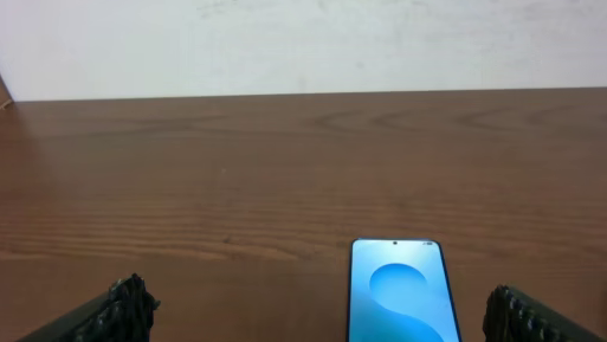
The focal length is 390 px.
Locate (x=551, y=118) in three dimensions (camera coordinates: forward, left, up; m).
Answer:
(0.503, -0.336, 0.070)

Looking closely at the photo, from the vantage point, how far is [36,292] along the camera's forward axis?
12.46 inches

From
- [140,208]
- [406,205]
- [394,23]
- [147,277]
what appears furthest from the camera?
[394,23]

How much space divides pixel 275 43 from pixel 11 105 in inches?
17.97

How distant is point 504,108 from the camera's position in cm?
53.5

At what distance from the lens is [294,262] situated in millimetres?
324

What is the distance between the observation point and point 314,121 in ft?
1.767

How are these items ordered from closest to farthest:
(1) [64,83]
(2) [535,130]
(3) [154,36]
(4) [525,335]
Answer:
(4) [525,335] → (2) [535,130] → (3) [154,36] → (1) [64,83]

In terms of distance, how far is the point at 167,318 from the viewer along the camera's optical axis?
0.287 metres

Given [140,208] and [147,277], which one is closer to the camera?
[147,277]

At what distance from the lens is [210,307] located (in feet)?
0.961

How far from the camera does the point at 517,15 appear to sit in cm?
53.2

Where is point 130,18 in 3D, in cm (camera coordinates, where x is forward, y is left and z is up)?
(57.4, 25.5, 22.5)

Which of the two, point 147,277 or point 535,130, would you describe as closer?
point 147,277

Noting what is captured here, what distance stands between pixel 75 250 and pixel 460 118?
47.4cm

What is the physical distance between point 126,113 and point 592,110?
0.680 meters

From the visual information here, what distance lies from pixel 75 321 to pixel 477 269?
0.974 ft

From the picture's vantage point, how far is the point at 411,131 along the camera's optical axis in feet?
1.626

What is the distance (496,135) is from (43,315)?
0.500 m

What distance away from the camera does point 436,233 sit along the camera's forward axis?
0.340 m

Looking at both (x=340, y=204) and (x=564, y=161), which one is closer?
(x=340, y=204)

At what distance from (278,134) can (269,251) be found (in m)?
0.211

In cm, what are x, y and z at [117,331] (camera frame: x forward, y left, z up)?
(9.1, 4.4, -3.8)
